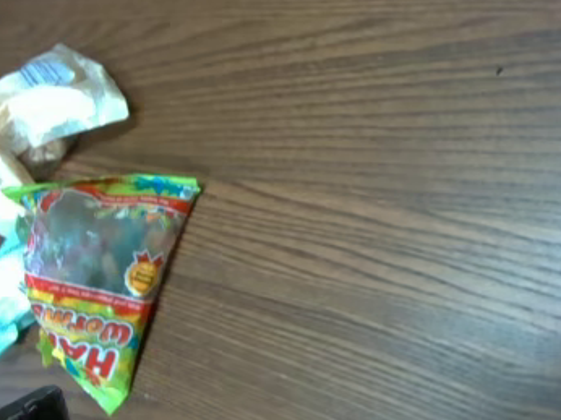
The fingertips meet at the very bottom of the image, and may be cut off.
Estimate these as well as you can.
The camera is separated from the packet at (101, 226) by 36.3 cm.
The left/right gap between the gripper fingers and the packet at (101, 226) measures 15.4 cm left.
